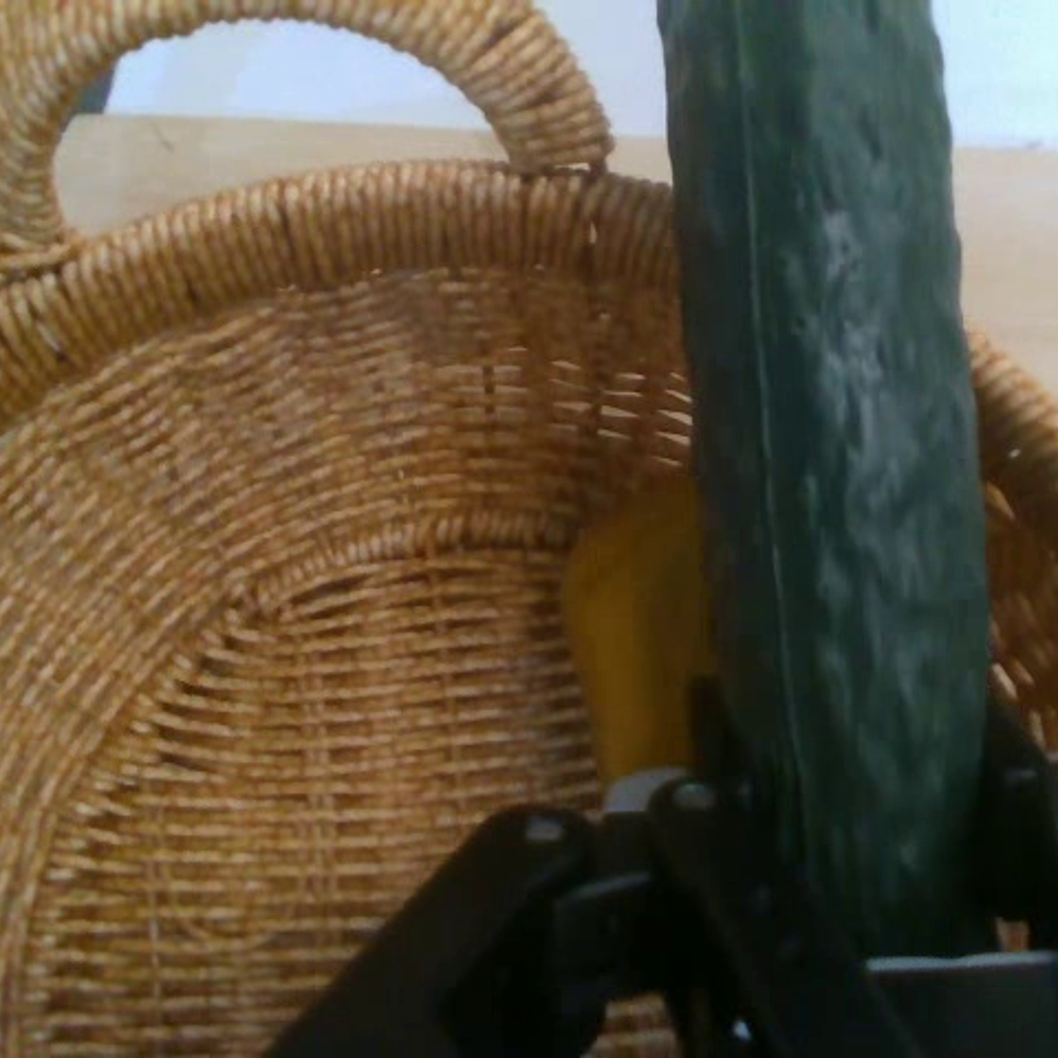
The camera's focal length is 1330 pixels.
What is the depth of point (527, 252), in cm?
22.6
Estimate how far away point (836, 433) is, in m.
0.14
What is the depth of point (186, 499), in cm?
25.5
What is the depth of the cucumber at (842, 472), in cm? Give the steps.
Real size ≈ 3.0 cm
Edges: (704, 485), (978, 460)
Size in the image = √((978 - 704)² + (485 - 460)²) = 275 px
Distance from the camera = focal length · real size / size in the image = 1330 · 3.0 / 275 = 14.5 cm
